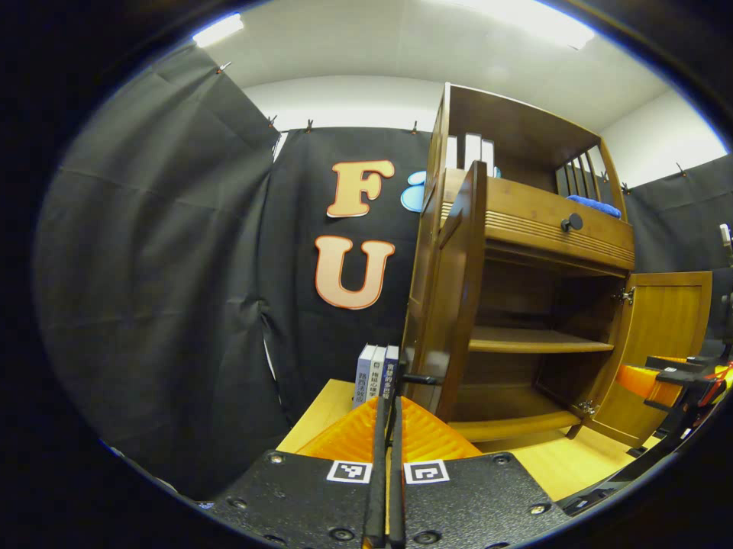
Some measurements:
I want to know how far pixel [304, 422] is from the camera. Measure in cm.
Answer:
Approximately 16.5 centimeters.
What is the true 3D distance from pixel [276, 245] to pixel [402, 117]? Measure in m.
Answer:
Approximately 0.344 meters.
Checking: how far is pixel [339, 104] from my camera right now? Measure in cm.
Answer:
Approximately 37.9 centimeters.
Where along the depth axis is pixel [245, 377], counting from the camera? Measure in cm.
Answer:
Approximately 25.7 centimeters.
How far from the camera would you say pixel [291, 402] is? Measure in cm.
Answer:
Approximately 30.5 centimeters.
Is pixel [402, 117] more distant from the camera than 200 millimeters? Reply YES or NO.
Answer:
YES.
